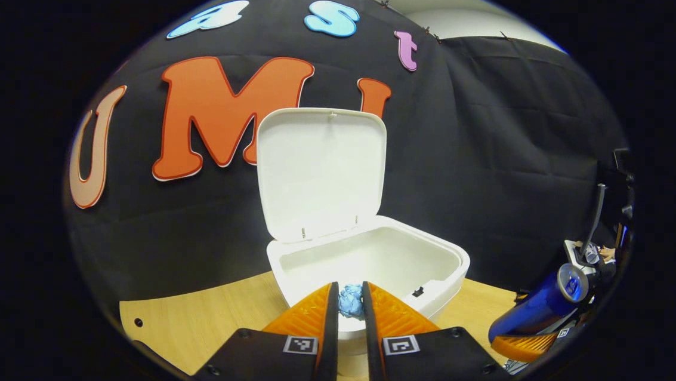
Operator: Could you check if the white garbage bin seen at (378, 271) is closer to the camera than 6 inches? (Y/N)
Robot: N
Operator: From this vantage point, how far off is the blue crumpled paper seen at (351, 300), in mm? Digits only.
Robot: 127
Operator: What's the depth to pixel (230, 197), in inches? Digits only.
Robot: 15.7
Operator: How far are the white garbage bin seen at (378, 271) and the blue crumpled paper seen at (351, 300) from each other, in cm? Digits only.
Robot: 20.6
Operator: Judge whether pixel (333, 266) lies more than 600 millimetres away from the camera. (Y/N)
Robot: N
